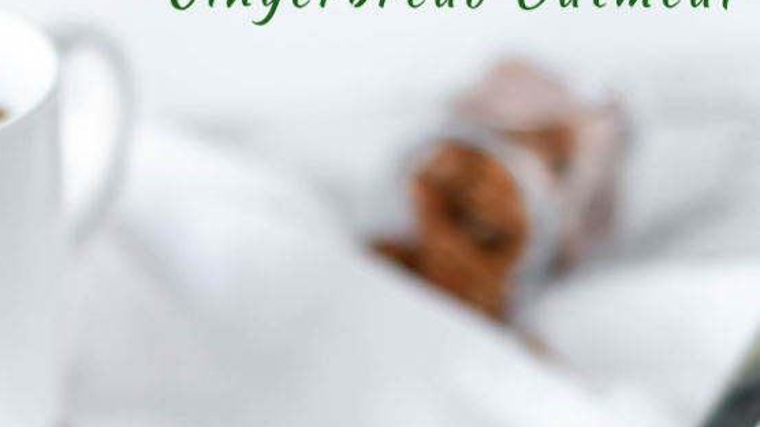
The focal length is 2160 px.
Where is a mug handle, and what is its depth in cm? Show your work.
Pixel: (95, 126)
Edges: (79, 244), (95, 29)
Span in the image = √((95 − 79)² + (244 − 29)²) = 216 px
Actual span ≈ 5.1 cm
Distance from the camera = focal length × actual span ÷ span in the image = 2160 × 5.1 ÷ 216 = 51.0 cm
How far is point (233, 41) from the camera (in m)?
0.683
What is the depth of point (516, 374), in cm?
52.7
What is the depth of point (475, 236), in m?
0.566
